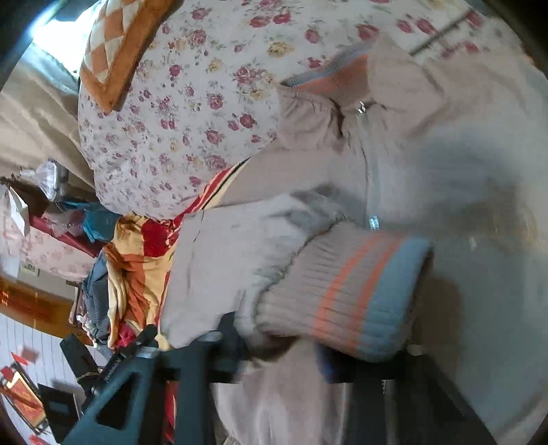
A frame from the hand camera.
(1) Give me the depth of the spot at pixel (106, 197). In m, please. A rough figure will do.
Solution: 0.62 metres
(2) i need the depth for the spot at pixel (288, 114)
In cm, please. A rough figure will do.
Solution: 20 centimetres
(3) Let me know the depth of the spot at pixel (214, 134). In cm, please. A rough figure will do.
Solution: 28 centimetres
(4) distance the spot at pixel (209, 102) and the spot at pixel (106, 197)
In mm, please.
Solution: 687 millimetres
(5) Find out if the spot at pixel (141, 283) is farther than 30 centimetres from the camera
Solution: Yes
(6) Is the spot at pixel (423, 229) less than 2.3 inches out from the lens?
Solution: No
